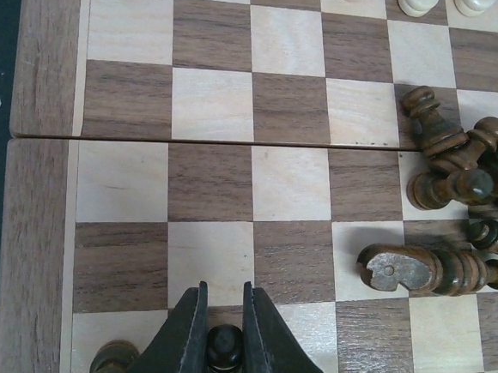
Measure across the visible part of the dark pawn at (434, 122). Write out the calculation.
Actual size ≈ 2.8 cm
Edges: (417, 87), (448, 149)
Size in pixels = √((448 − 417)² + (149 − 87)²) = 69 px
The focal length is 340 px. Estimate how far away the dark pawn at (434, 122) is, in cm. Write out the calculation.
Depth = focal length × actual size / size in pixels = 340 × 2.8 / 69 = 13.8 cm
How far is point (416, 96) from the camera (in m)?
0.132
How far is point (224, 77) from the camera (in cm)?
12.9
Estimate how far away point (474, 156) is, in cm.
12.4
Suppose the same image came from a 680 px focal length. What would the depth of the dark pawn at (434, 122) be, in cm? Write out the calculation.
Depth = focal length × actual size / size in pixels = 680 × 2.8 / 69 = 27.6 cm
